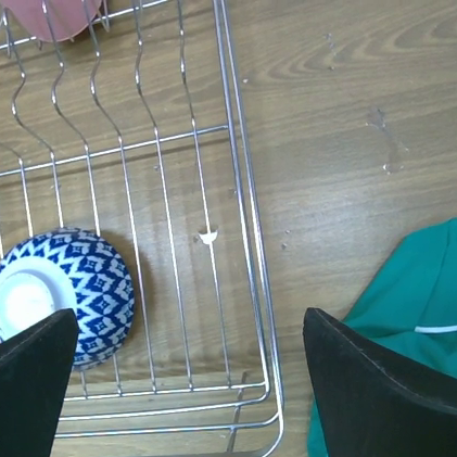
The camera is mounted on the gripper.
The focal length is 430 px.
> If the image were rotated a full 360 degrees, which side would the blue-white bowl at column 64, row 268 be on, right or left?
left
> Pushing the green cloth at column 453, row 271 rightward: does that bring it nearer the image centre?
no
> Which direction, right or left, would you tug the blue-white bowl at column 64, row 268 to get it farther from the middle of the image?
left
